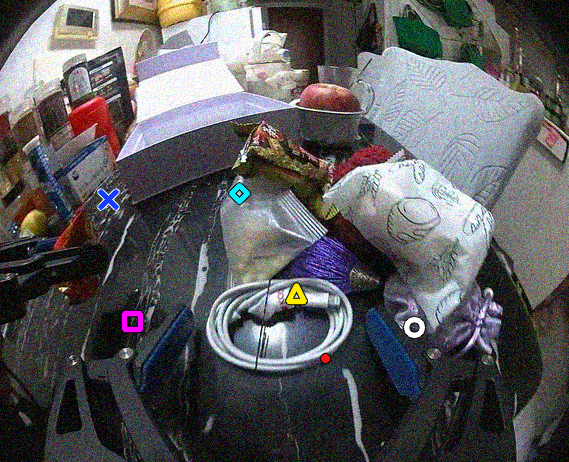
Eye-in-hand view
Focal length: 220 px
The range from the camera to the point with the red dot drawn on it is 3.9 inches.
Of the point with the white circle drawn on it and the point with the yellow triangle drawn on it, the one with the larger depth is the point with the yellow triangle drawn on it.
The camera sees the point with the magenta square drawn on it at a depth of 4.6 inches.
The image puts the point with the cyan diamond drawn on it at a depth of 4.9 inches.
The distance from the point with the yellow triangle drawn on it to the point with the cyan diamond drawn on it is 2.6 inches.
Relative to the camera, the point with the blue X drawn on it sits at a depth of 9.1 inches.
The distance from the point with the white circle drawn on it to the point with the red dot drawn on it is 1.9 inches.
